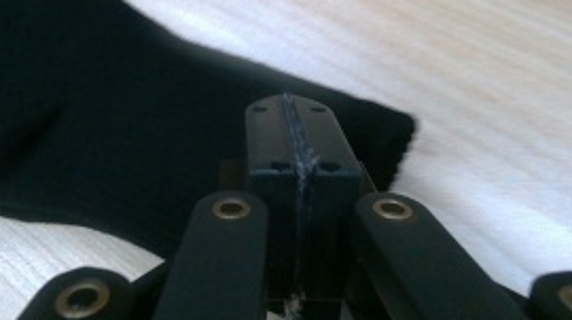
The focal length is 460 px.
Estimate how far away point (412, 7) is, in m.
0.184
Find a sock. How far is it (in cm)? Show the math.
Location: (85, 109)
Edge pixels: (16, 216), (121, 3)
Size in pixels = √((121 − 16)² + (216 − 3)²) = 237 px
Physical size ≈ 9.3 cm
Distance from the camera = focal length × physical size / size in pixels = 460 × 9.3 / 237 = 18.1 cm
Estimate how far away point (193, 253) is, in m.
0.063
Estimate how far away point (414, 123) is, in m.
0.164
